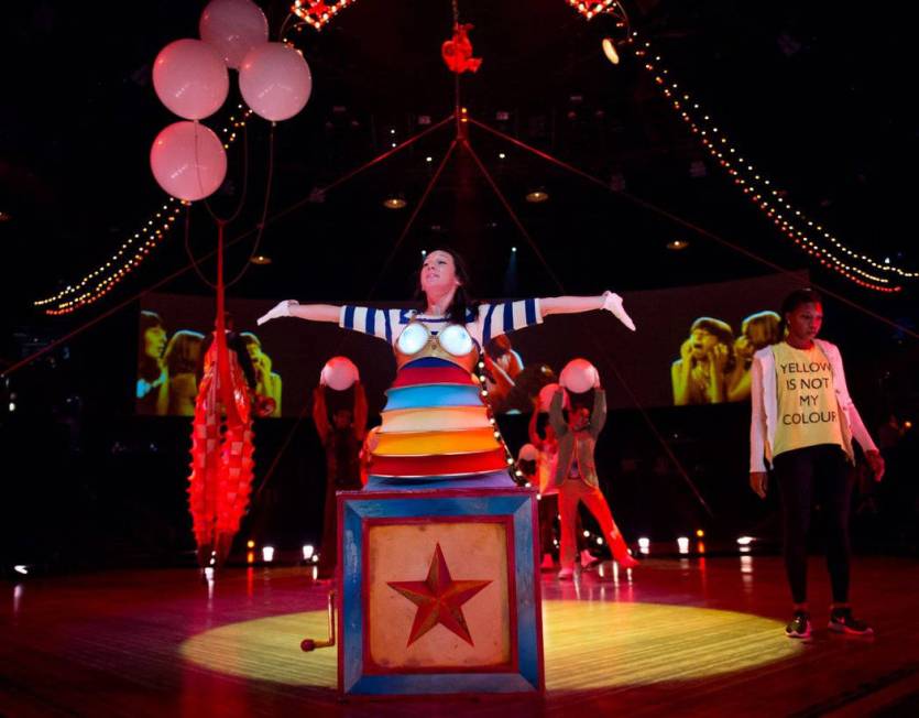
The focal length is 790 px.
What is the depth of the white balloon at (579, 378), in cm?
597.7
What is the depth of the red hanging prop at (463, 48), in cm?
553.1
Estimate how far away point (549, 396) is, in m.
6.555
